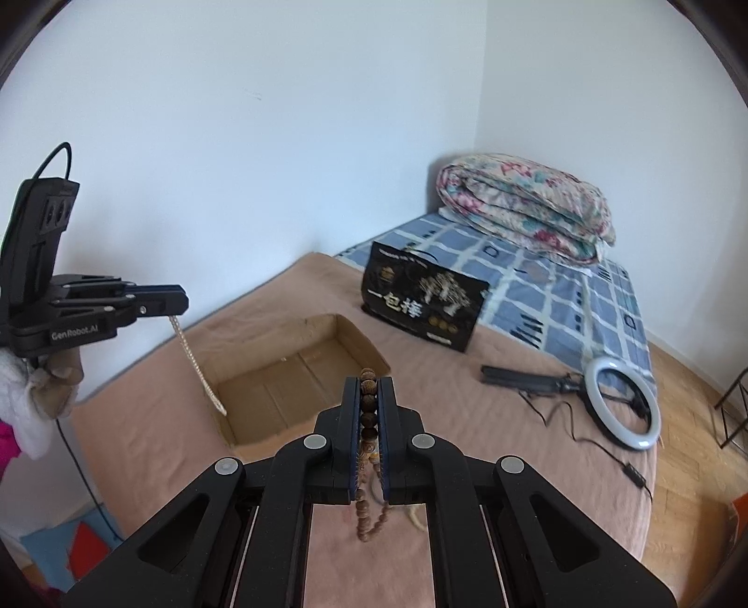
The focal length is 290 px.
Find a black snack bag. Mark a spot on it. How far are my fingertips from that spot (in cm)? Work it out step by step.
Where the fingertips would meet: at (370, 390), depth ≈ 12.9 cm
Black snack bag: at (429, 300), depth ≈ 51.8 cm
Ahead = object depth − fingertip depth = 51.8 − 12.9 = 38.9 cm
Right of the fingertips ≈ 11.2 cm
Down from the fingertips ≈ -5.5 cm
Total distance = √(ahead² + right² + down²) = √(38.9² + 11.2² + (-5.5)²) = 40.9 cm
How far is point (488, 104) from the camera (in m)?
1.111
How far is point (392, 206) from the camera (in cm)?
97.5
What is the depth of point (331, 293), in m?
0.648
